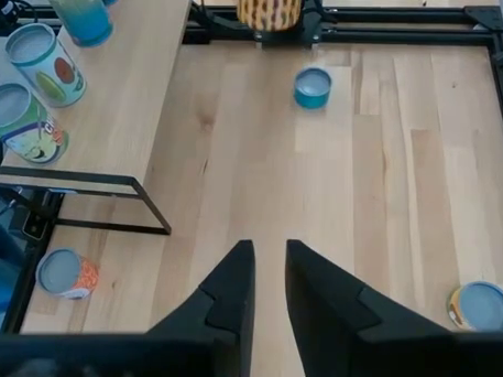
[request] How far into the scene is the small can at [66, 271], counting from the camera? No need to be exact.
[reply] Roughly 49 centimetres.
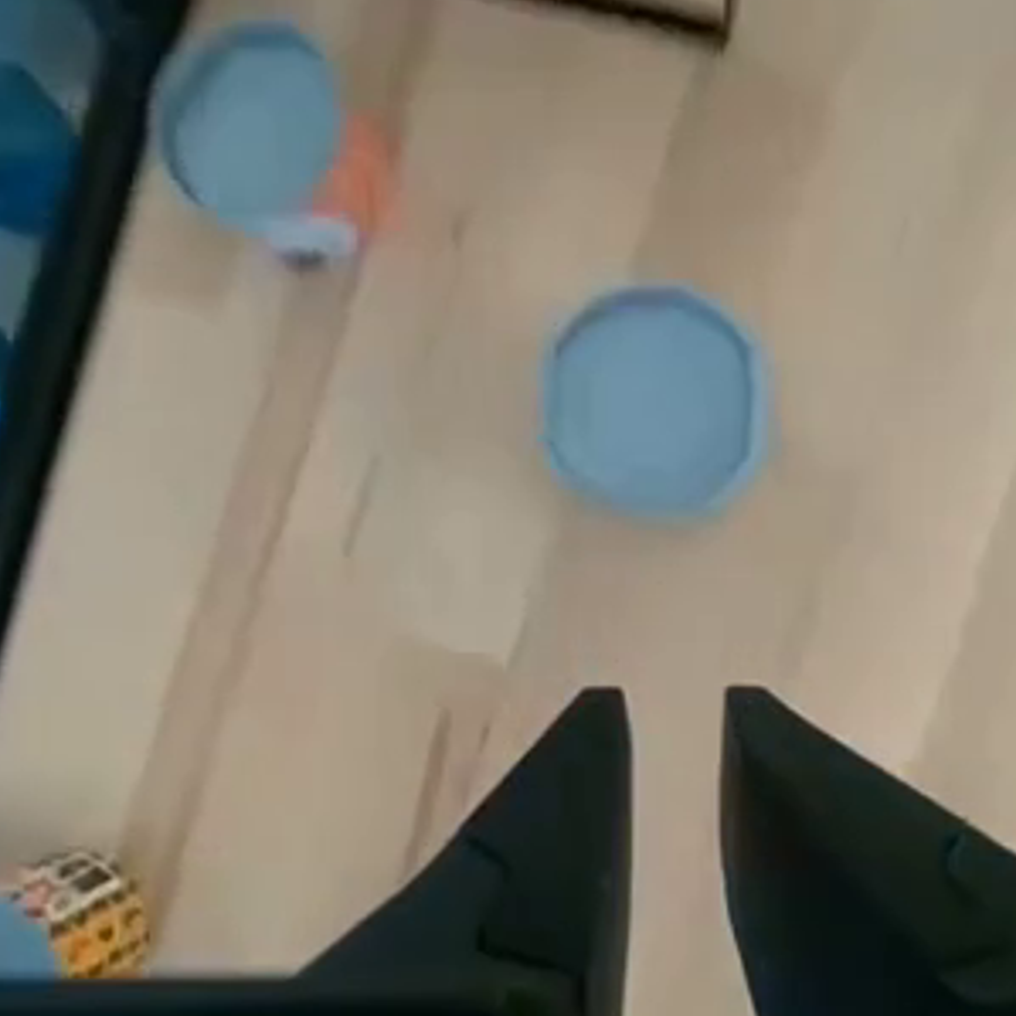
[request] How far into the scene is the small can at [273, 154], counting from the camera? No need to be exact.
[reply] Roughly 34 centimetres.
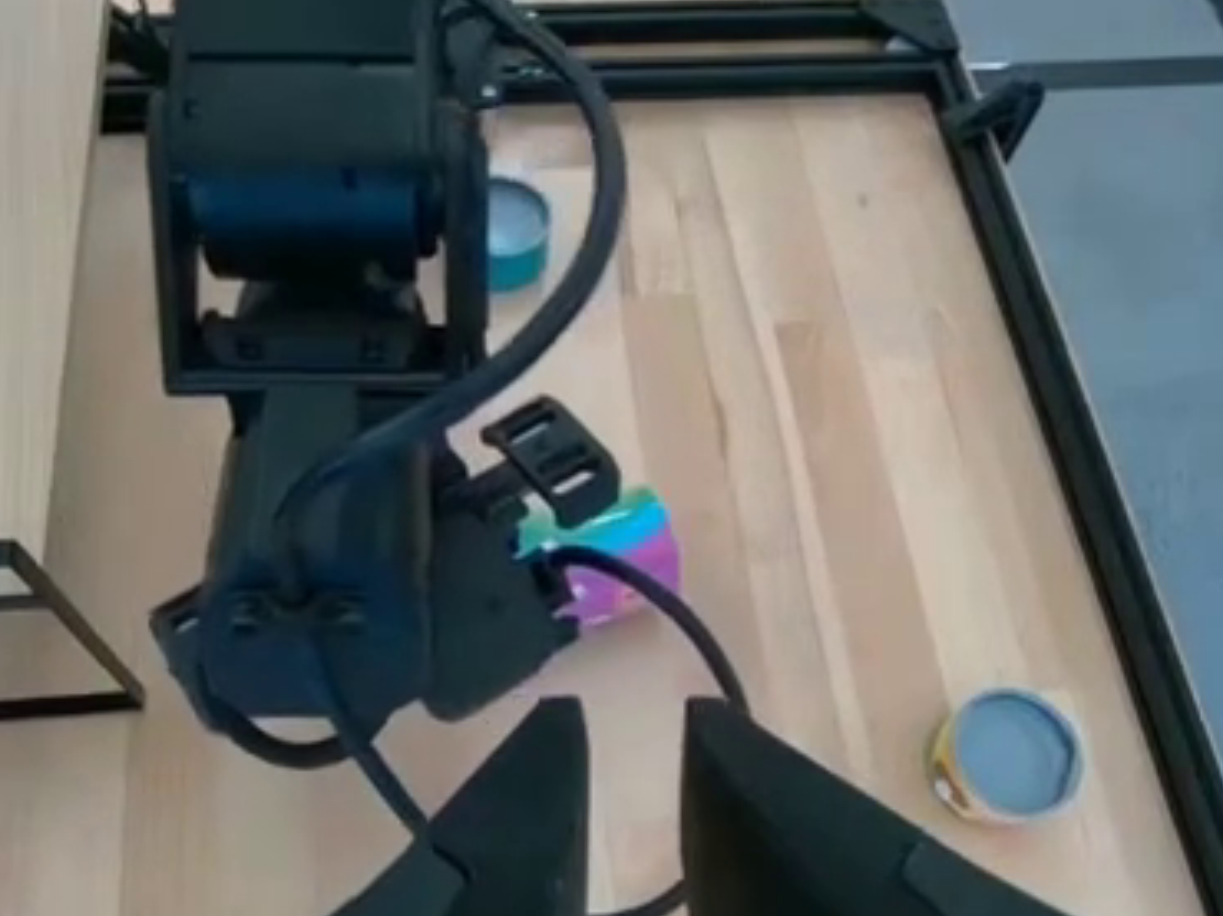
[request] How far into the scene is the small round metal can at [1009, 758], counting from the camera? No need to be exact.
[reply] Roughly 52 centimetres.
